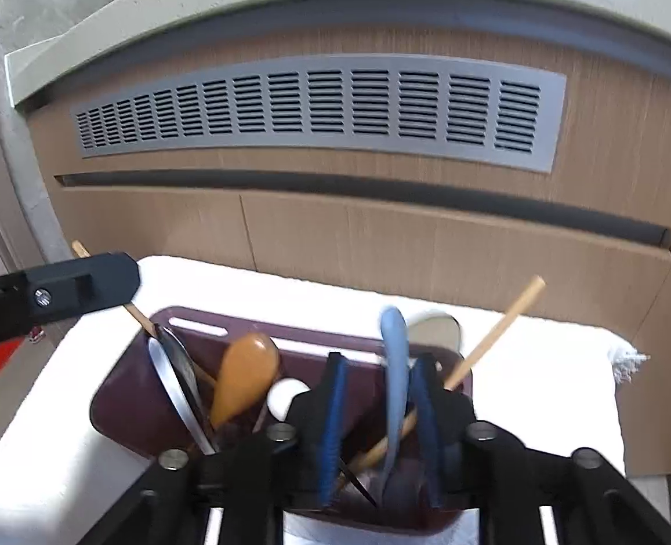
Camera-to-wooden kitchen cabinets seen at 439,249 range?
About 31.1 centimeters
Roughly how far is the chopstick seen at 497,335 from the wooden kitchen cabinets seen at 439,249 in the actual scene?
About 17.5 centimeters
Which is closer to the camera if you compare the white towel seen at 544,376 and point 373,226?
The white towel seen at 544,376
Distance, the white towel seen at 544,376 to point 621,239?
About 14.2 centimeters
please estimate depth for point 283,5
About 22.6 centimeters
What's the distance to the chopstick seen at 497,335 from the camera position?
About 14.4 centimeters
